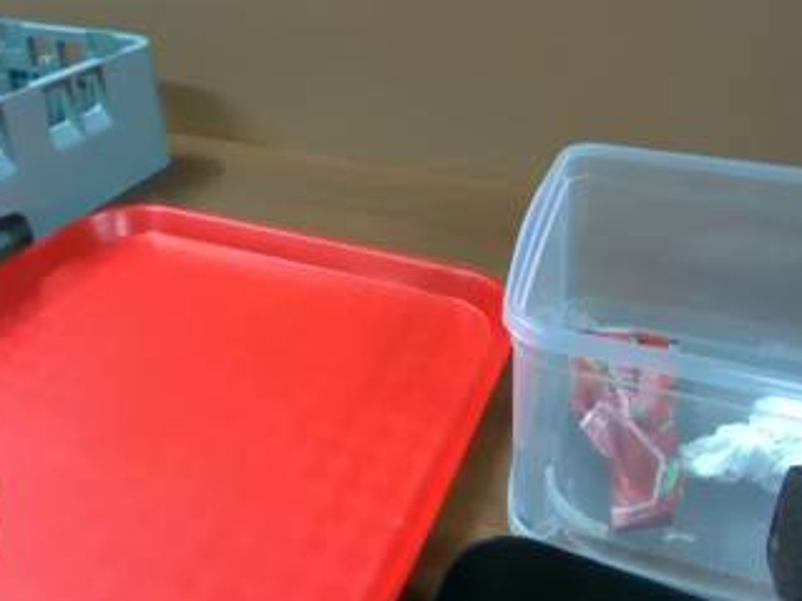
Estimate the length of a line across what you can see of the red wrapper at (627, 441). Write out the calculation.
Physical size ≈ 2.8 cm
Endpoints: (593, 444), (676, 437)
Size in the image = sqrt((676 - 593)^2 + (444 - 437)^2) = 83 px
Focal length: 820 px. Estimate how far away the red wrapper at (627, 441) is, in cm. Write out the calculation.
Depth = focal length * physical size / size in the image = 820 * 2.8 / 83 = 27.7 cm
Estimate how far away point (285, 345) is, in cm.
43.5
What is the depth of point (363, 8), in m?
0.621
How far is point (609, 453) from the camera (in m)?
0.289
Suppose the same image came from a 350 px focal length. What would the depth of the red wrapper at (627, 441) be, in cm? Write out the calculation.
Depth = focal length * physical size / size in the image = 350 * 2.8 / 83 = 11.8 cm
